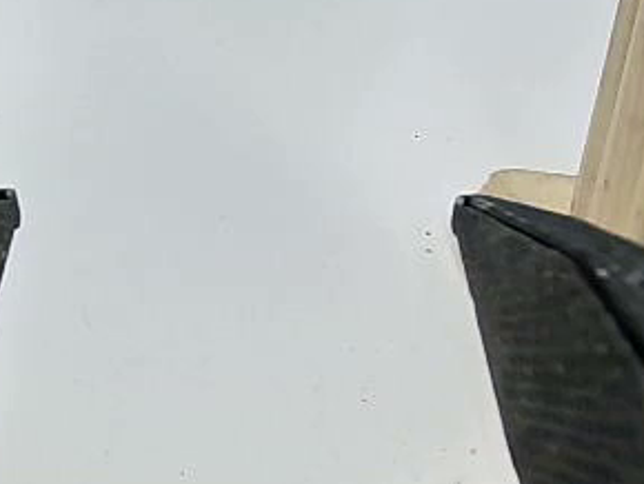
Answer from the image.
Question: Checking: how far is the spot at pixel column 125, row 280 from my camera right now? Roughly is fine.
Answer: approx. 22 centimetres

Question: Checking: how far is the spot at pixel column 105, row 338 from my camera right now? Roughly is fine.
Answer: approx. 21 centimetres

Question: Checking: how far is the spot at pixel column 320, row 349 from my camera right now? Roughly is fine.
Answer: approx. 22 centimetres

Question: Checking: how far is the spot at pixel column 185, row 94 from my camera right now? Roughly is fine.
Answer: approx. 31 centimetres

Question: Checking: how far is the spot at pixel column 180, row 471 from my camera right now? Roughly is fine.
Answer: approx. 19 centimetres

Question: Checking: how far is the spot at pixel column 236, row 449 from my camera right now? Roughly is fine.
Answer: approx. 19 centimetres

